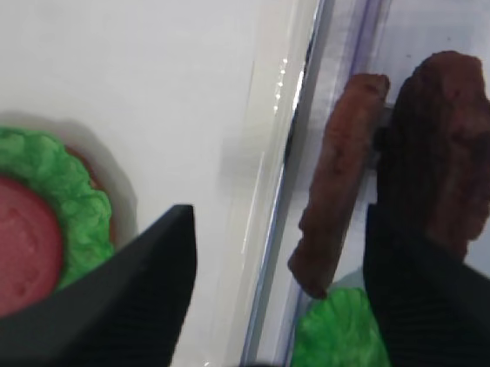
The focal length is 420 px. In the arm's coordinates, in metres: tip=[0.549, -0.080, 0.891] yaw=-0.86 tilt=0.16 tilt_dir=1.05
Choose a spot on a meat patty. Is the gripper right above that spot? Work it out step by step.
Meat patty: at (357, 112)
Where the gripper would land: (289, 147)
Offset right in the picture ≈ 0.025 m
Offset up in the picture ≈ 0.030 m
Picture right, in the arm's axes = (cos(yaw), sin(yaw)) = (cos(-0.86), sin(-0.86)) = (0.652, -0.758)
Picture up, in the arm's axes = (-sin(yaw), cos(yaw)) = (0.758, 0.652)
Move = offset right * picture right + offset up * picture up = 0.025 * (0.652, -0.758) + 0.030 * (0.758, 0.652) = (0.039, 0.001) m
New position = tip + move = (0.549, -0.080) + (0.039, 0.001) = (0.588, -0.079) m
Distance to move = sqrt(0.039^2 + 0.001^2) = 0.039 m
Lined up (within 0.02 m)? 0.039 >= 0.02, so no
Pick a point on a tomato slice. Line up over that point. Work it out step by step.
Tomato slice: at (31, 244)
Where the gripper would land: (289, 147)
Offset right in the picture ≈ -0.121 m
Offset up in the picture ≈ -0.041 m
Picture right, in the arm's axes = (cos(yaw), sin(yaw)) = (cos(-0.86), sin(-0.86)) = (0.652, -0.758)
Picture up, in the arm's axes = (-sin(yaw), cos(yaw)) = (0.758, 0.652)
Move = offset right * picture right + offset up * picture up = -0.121 * (0.652, -0.758) + (-0.041) * (0.758, 0.652) = (-0.110, 0.065) m
New position = tip + move = (0.549, -0.080) + (-0.110, 0.065) = (0.439, -0.015) m
Distance to move = sqrt((-0.110)^2 + 0.065^2) = 0.128 m
Lined up before moving (within 0.02 m)? 0.128 >= 0.02, so no
